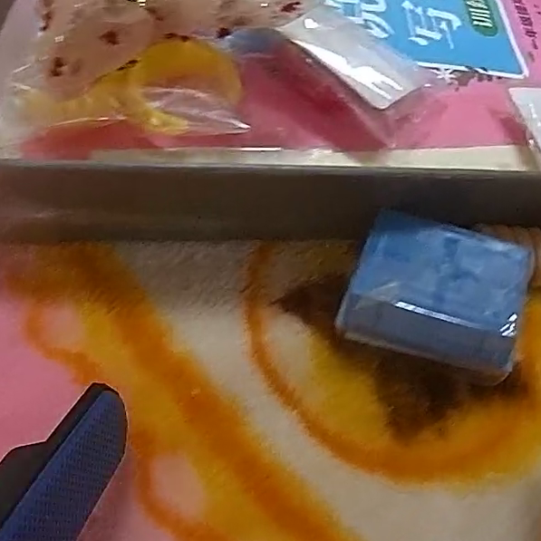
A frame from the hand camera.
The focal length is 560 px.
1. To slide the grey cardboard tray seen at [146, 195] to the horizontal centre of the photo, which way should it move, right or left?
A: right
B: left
A
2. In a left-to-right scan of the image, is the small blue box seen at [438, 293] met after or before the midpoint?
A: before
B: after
B
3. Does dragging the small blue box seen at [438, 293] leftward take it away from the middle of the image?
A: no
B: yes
A
